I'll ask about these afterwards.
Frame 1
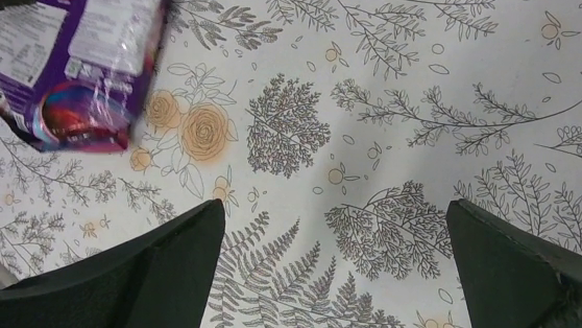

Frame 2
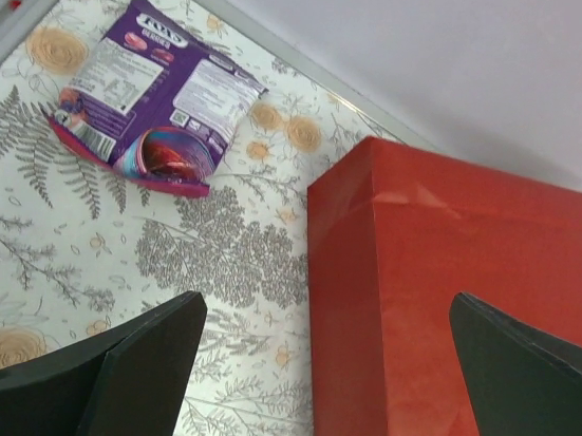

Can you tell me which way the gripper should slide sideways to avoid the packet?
right

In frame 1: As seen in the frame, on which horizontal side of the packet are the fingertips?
right

